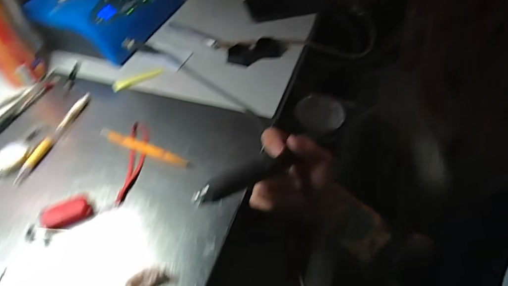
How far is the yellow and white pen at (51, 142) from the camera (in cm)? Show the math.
Edges: (90, 94), (14, 182)
Actual span parallel to the image plane: about 14.9 cm
Span in the image = sqrt((90 - 14)^2 + (182 - 94)^2) = 116 px
Focal length: about 330 px
Distance = focal length * actual span / span in the image = 330 * 14.9 / 116 = 42.4 cm
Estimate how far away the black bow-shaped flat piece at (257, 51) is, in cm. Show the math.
Edges: (226, 59), (286, 45)
Actual span parallel to the image plane: about 10.1 cm
Span in the image = sqrt((286 - 226)^2 + (59 - 45)^2) = 62 px
Distance = focal length * actual span / span in the image = 330 * 10.1 / 62 = 53.8 cm
